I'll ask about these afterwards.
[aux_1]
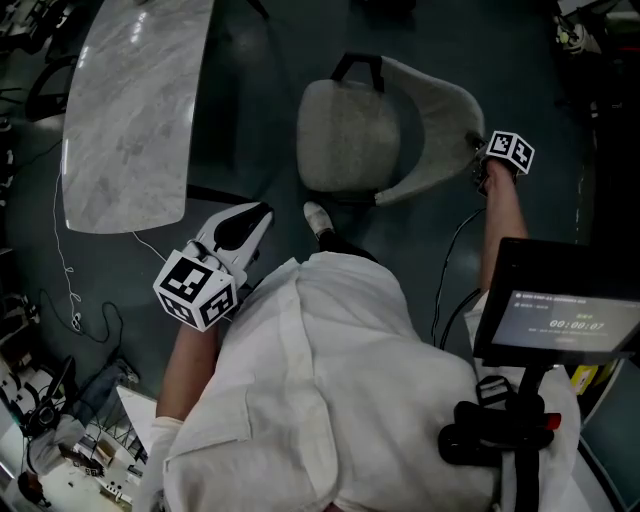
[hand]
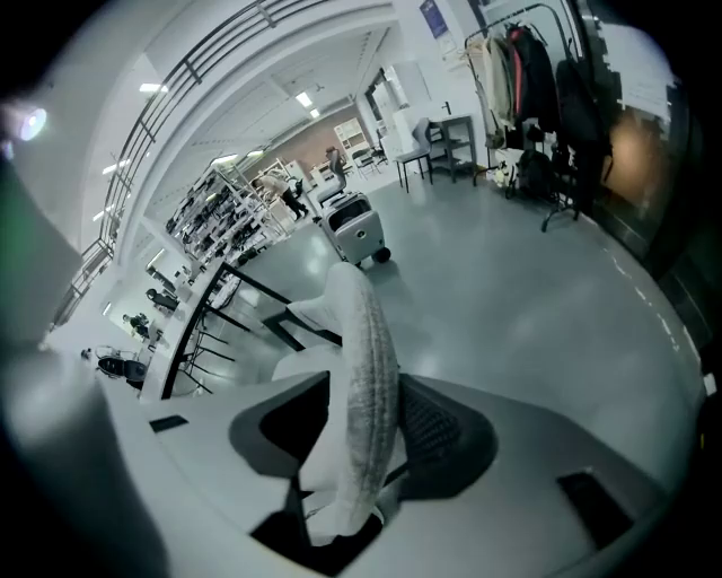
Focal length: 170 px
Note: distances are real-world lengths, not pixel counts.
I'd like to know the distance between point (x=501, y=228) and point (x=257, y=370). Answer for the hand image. 221.2 cm
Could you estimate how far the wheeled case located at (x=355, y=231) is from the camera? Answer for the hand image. 92.4 cm
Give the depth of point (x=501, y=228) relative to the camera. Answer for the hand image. 102.8 cm
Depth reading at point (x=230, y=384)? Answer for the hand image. 119.2 cm
